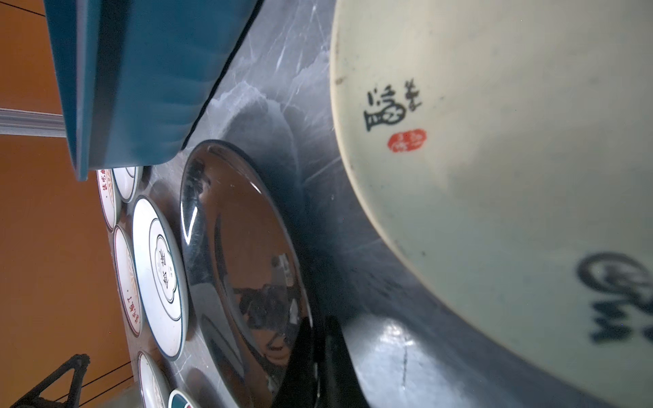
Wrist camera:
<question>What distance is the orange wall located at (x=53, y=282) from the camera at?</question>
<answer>546 mm</answer>
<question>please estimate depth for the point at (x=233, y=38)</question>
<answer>131 mm</answer>
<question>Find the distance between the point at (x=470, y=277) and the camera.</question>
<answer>67 mm</answer>
